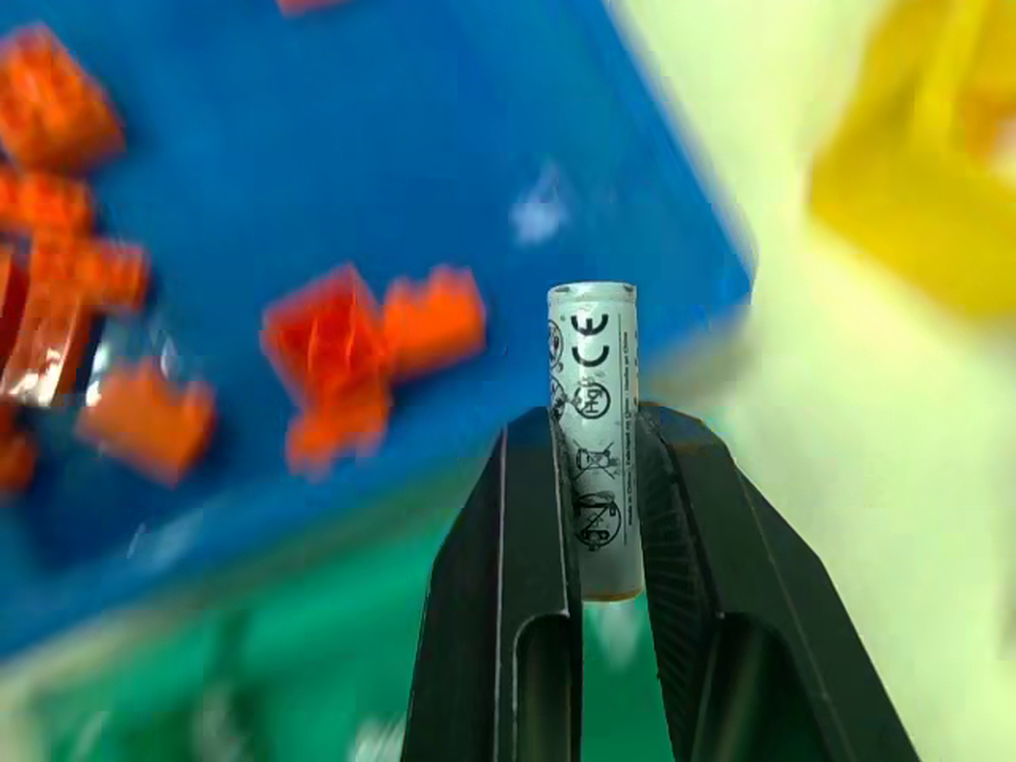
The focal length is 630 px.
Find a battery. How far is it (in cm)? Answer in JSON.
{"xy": [594, 321], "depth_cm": 9.6}
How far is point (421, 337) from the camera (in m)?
0.199
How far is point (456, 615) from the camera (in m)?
0.062
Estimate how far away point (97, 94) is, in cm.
21.5
